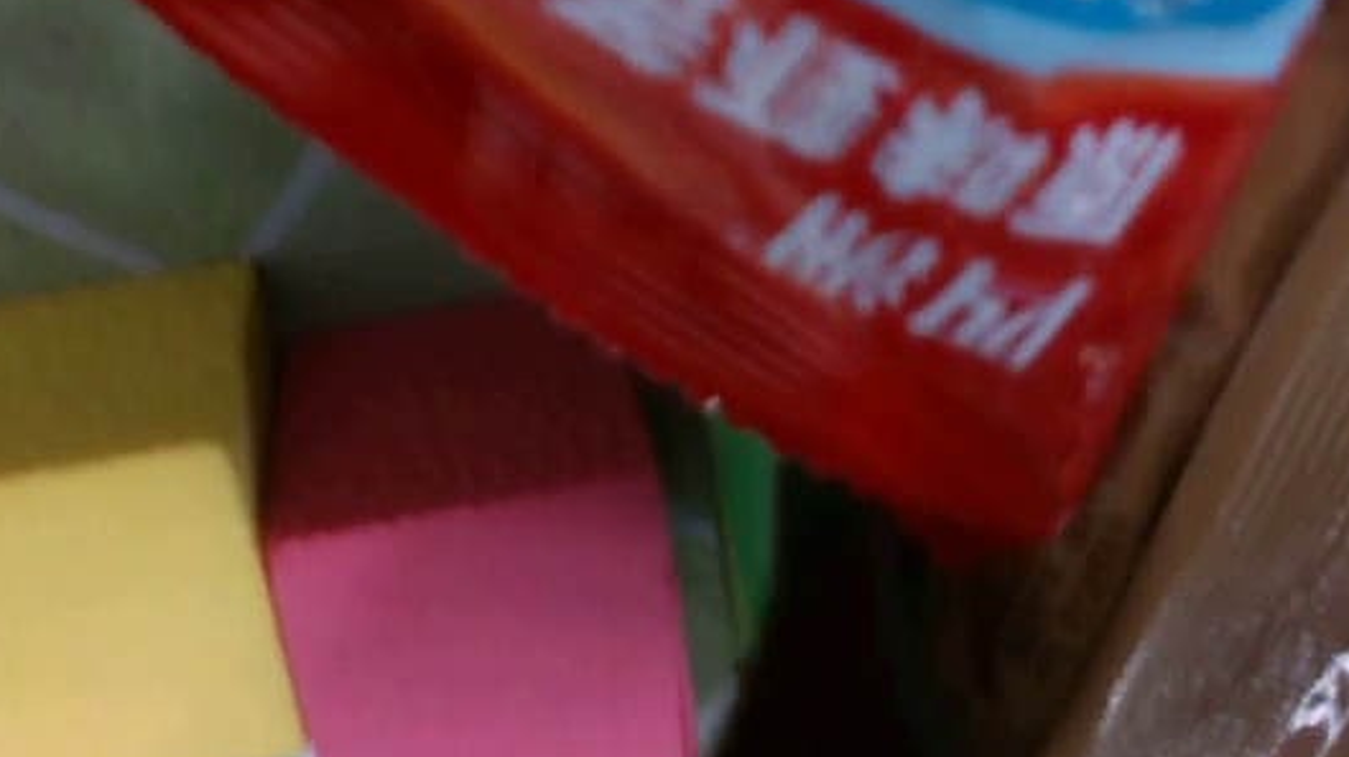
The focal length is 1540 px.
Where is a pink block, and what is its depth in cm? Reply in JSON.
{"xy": [470, 574], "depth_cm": 13.9}
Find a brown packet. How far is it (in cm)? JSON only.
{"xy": [1304, 526], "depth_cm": 9.0}
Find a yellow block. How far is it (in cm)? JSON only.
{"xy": [42, 554], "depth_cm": 13.2}
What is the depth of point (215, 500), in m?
0.133
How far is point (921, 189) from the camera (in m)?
0.075
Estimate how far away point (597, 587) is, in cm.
14.2
